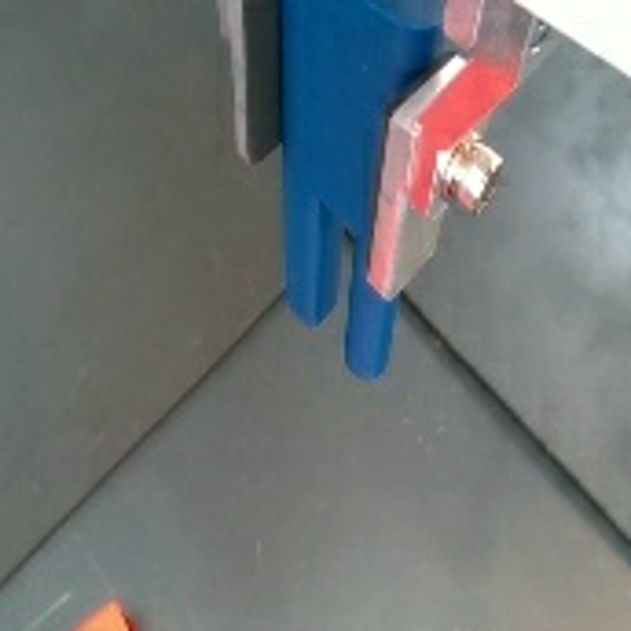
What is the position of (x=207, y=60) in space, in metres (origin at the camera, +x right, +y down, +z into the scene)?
(-0.069, -0.121, 0.359)

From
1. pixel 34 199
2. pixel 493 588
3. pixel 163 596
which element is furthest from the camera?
pixel 493 588

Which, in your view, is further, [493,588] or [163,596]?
[493,588]

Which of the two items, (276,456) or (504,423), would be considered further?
(504,423)

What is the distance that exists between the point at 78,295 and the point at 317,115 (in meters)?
0.236

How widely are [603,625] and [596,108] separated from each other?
0.248 metres

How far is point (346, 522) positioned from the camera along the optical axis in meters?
0.369

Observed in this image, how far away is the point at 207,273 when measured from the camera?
0.379m

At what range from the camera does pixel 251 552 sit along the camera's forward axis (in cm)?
35.4

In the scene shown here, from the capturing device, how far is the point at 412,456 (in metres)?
0.393

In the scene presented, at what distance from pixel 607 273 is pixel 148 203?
295mm

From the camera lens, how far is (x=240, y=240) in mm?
392

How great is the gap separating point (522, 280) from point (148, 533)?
27.6 cm

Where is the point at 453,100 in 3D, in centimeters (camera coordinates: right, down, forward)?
(2.5, -2.9, 10.4)

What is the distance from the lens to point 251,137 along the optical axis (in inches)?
5.75

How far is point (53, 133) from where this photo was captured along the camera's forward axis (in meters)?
0.308

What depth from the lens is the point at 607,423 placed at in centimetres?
38.2

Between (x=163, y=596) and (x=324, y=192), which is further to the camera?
(x=163, y=596)

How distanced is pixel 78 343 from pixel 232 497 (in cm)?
11.9

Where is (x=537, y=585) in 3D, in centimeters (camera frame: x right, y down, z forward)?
(14.1, 12.9, 37.1)

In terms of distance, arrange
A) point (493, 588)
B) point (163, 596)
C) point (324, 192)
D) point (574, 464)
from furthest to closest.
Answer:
point (574, 464) > point (493, 588) > point (163, 596) > point (324, 192)

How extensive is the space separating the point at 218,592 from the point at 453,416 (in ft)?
0.599

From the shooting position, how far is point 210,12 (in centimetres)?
35.7
